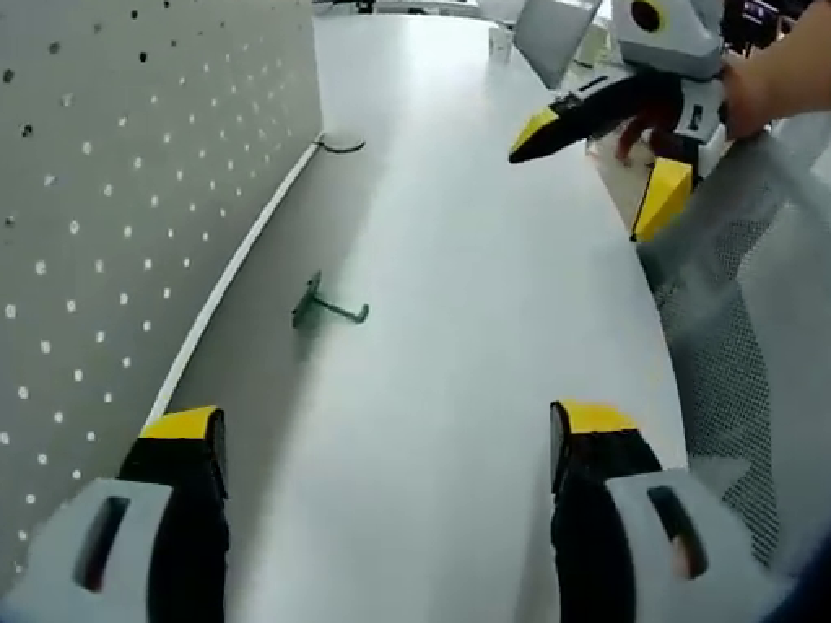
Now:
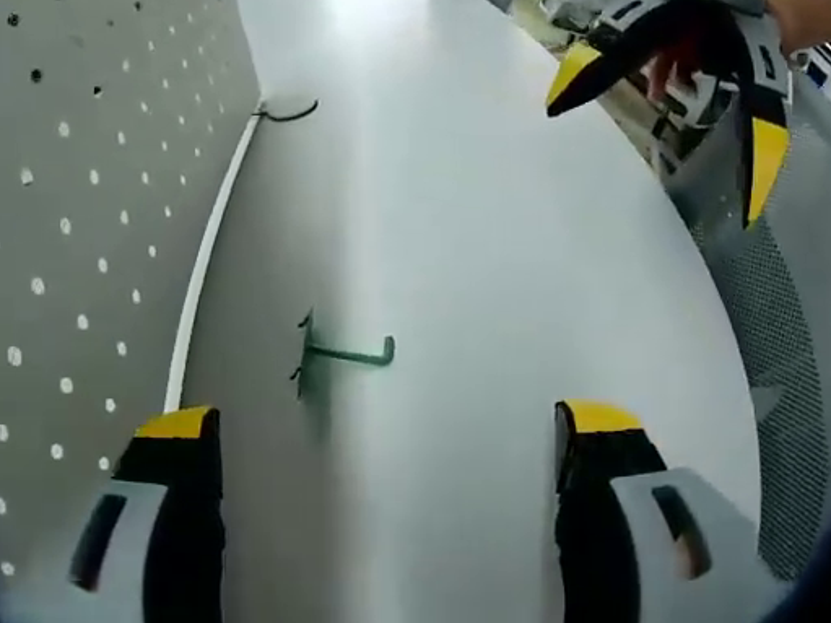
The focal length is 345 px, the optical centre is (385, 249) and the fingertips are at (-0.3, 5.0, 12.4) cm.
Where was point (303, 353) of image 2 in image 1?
[305, 299]
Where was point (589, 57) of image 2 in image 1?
[547, 119]
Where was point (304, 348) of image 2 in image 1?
[308, 296]
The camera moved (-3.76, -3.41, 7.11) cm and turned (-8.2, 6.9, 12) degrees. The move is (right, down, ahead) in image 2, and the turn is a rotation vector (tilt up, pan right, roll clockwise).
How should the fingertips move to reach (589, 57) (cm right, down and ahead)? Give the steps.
In image 1: (547, 119)
Lens distortion: too large to triangulate
Estimated depth ≈ 14.1 cm
Right of the camera ≈ 11.1 cm
Down from the camera ≈ -10.4 cm
Offset = (right, down, depth) - fingertips = (11.1, -10.4, 14.1) - (-0.3, 5.0, 12.4) = (11.4, -15.4, 1.7) cm
Would closing now pinch that exact spot? no
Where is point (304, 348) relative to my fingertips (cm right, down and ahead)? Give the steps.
In image 1: (308, 296)
Lens distortion: small
Without the rotation = (308, 296) rotated by (8.2, -6.9, -12) degrees = (271, 267)
Disparity in y = 267 - 348 = -81 px
Pixels from centre = 267 - 249 = 18 px
Depth = (focal length · move down - pixels from centre · move ahead) / disparity = (345 · (-3.41) - 18 · 7.11) / (-81) = (-1176.45 - 127.98) / (-81) = -1304.43 / (-81) = 16.1 cm
Right of the camera ≈ -4.0 cm
Down from the camera ≈ 4.9 cm
Offset = (right, down, depth) - fingertips = (-4.0, 4.9, 16.1) - (-0.3, 5.0, 12.4) = (-3.7, -0.1, 3.7) cm
Would closing now pinch that exact spot? no
